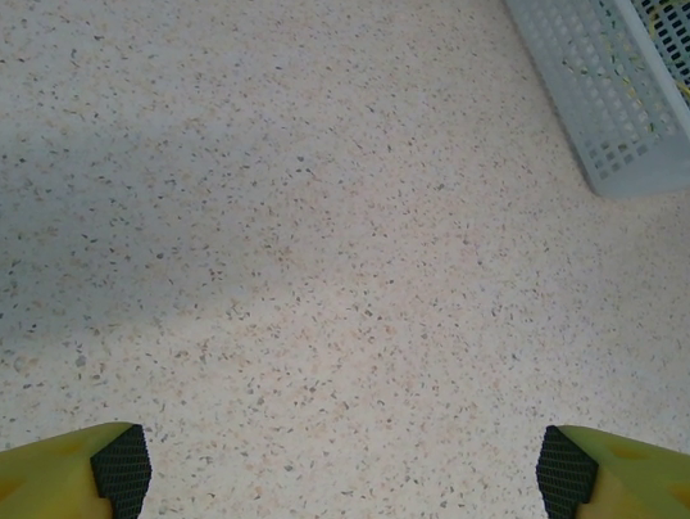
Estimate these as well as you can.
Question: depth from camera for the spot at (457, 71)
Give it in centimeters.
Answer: It's about 42.2cm away.

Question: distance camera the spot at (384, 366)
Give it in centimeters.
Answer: That's 28.8cm.

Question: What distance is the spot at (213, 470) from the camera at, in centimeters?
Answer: That's 22.8cm.

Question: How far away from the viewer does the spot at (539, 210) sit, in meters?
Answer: I'd say 0.403m.

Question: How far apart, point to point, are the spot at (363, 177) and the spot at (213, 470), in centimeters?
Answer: It comes to 19.8cm.

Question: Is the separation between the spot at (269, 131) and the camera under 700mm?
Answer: yes

